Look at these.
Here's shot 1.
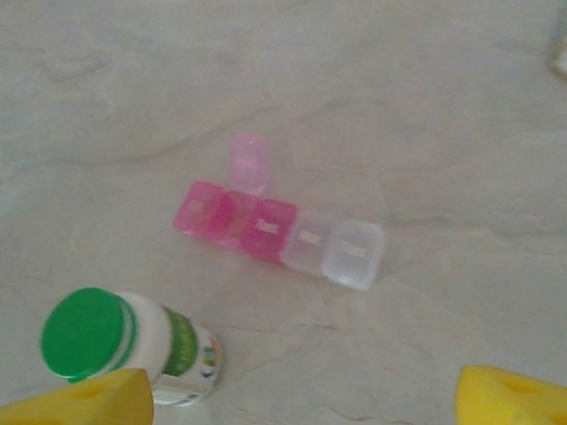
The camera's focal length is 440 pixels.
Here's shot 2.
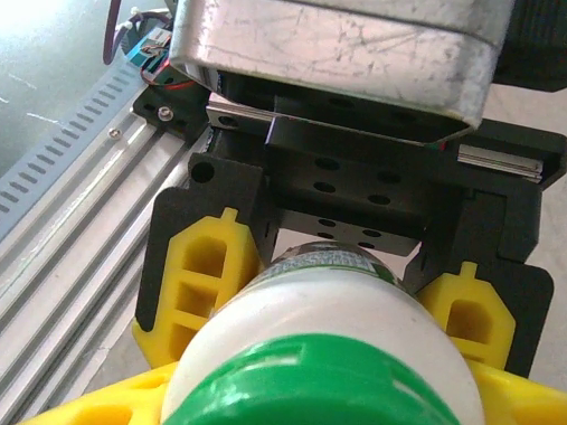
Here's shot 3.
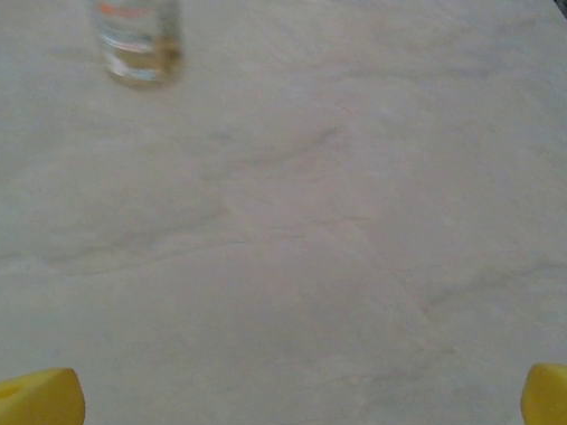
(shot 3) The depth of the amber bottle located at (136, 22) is 24.7 centimeters.
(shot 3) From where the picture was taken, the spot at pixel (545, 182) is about 28.1 centimeters away.
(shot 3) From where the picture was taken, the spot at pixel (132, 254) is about 22.0 centimeters away.
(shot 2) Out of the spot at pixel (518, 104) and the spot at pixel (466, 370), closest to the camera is the spot at pixel (466, 370).
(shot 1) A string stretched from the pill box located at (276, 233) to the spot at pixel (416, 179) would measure 10.3 centimeters.
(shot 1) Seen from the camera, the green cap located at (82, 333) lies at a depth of 19.2 centimeters.
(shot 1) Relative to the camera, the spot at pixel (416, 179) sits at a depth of 29.8 centimeters.
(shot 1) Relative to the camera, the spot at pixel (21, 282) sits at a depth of 35.2 centimeters.
